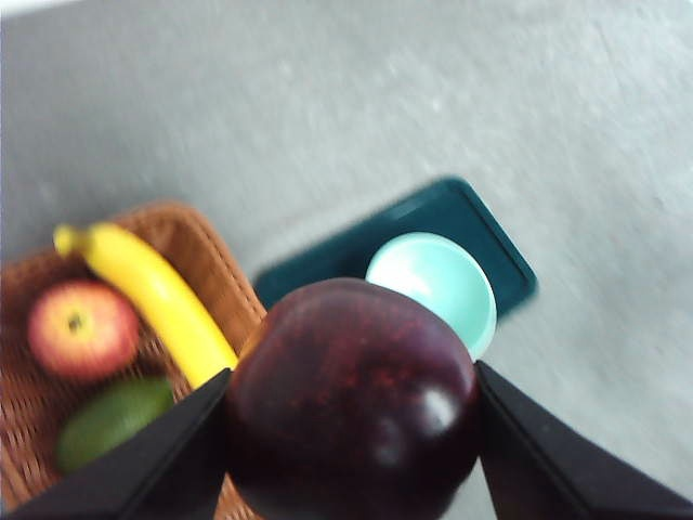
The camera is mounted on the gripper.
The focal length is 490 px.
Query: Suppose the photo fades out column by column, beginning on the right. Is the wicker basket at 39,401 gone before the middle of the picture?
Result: no
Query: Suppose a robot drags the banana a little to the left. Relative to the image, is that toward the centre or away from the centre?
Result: away from the centre
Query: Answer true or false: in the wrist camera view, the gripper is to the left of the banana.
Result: false
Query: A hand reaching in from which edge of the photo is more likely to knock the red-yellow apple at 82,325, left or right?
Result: left
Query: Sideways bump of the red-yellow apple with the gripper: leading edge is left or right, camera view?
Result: left
